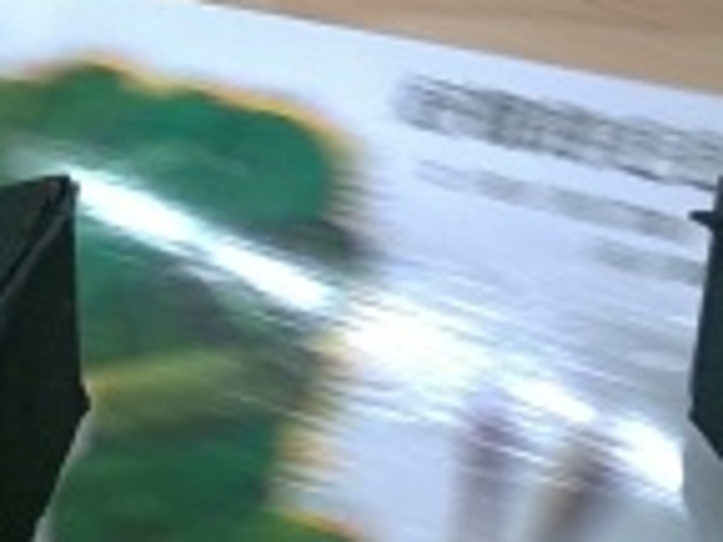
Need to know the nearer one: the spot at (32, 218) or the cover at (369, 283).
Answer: the spot at (32, 218)
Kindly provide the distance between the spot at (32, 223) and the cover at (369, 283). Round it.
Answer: 7 centimeters
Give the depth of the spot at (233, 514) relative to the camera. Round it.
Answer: 14 centimeters
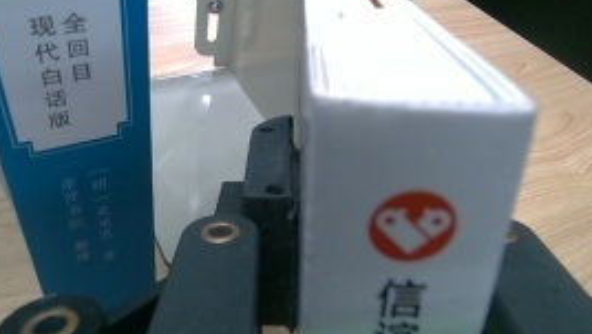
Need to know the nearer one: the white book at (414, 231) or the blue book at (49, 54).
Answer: the white book
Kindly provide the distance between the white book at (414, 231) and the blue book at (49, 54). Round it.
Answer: 6 centimeters
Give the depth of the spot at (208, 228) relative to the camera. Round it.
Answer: 8 centimeters
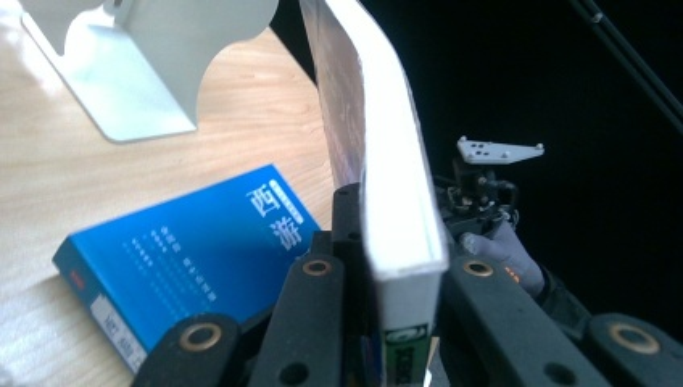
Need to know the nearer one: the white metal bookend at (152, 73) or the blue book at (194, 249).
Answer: the blue book
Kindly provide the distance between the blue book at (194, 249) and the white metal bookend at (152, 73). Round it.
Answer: 22 centimeters
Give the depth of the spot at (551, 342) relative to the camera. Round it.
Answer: 5 centimeters
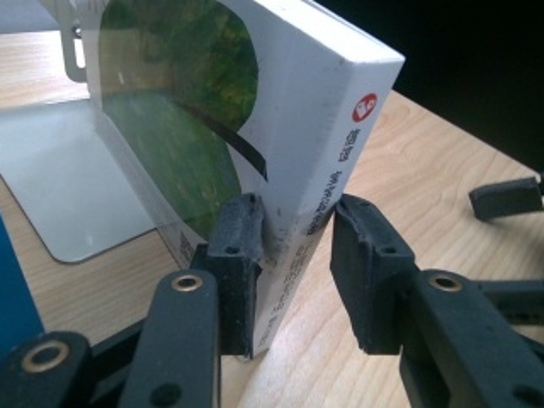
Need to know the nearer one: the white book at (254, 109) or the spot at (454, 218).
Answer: the white book at (254, 109)
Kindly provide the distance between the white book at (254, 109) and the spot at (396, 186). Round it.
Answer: 21 centimeters
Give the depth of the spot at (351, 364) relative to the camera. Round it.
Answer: 17 centimeters
